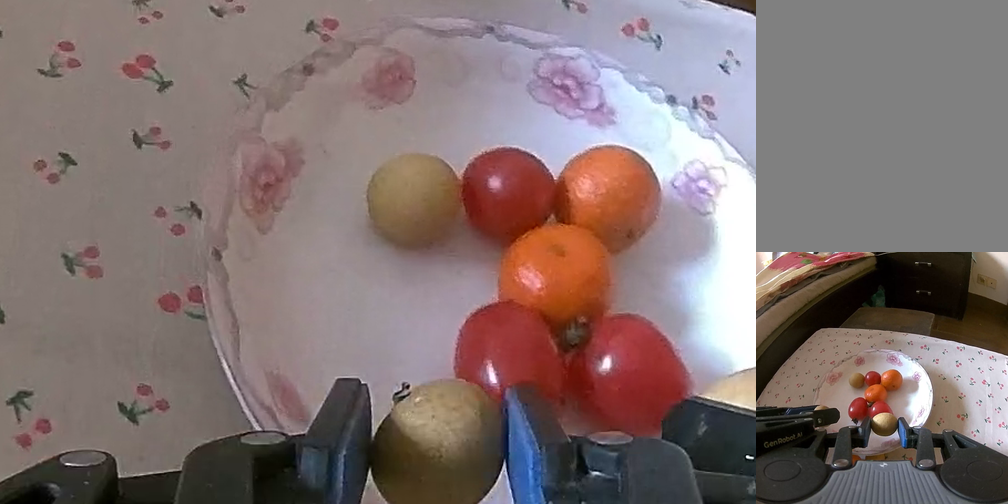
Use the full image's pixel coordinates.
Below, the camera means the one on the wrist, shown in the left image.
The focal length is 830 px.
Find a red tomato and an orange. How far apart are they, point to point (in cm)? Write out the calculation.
Red tomato: pixel (505, 193), depth ≈ 23.8 cm
Orange: pixel (607, 196), depth ≈ 24.3 cm
Difference in the image plane ≈ 3.1 cm
Depth difference = 24.3 − 23.8 = 0.5 cm
Total distance = √(difference in the image plane² + depth difference²) = √(3.1² + 0.5²) = 3.1 cm
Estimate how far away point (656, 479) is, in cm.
9.4
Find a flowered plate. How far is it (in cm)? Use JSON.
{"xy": [270, 171], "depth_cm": 22.0}
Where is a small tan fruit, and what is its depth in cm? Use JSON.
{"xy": [438, 462], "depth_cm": 14.0}
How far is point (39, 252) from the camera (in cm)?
20.8
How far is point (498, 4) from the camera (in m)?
0.326
